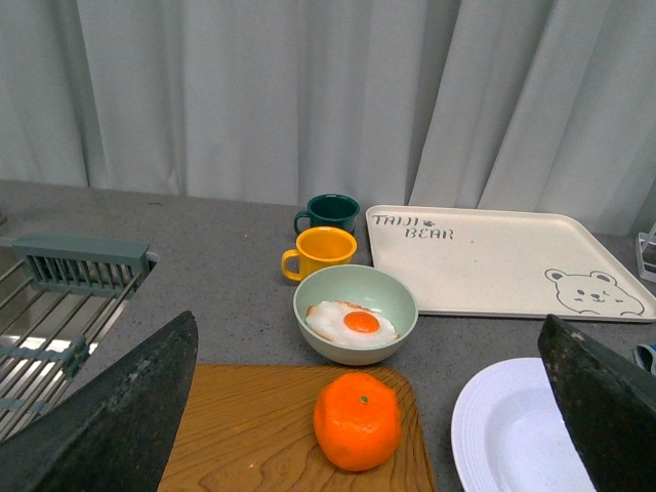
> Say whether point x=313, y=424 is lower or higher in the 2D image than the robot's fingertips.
lower
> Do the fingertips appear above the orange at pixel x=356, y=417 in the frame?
yes
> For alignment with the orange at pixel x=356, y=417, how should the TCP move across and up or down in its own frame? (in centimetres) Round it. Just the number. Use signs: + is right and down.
1, 20
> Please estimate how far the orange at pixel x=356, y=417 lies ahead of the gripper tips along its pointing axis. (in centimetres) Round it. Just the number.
13
